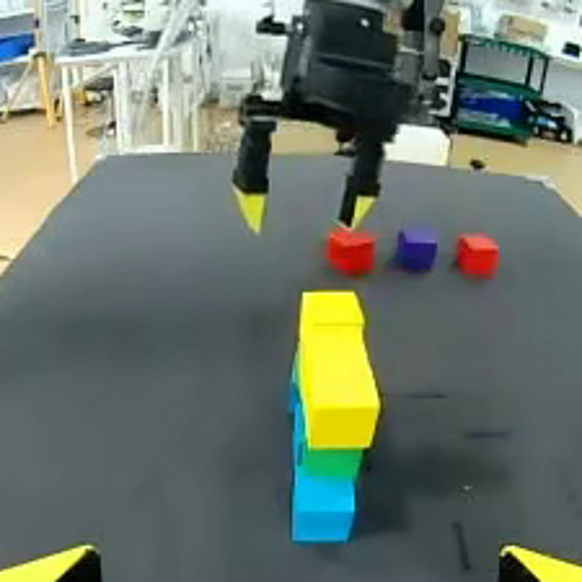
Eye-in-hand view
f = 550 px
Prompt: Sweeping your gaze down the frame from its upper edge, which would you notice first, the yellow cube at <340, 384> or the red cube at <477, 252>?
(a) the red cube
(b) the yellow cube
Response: (a) the red cube

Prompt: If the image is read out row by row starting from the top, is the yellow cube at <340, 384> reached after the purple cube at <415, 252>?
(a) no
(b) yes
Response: (b) yes

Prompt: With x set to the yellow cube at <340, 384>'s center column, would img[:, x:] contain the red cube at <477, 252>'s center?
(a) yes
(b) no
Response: (a) yes

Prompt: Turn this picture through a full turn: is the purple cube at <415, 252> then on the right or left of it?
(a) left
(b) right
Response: (b) right

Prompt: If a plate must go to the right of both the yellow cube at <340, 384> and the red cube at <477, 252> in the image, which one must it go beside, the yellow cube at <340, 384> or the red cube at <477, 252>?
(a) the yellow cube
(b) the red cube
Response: (b) the red cube

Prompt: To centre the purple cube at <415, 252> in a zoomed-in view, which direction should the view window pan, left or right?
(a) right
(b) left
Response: (a) right

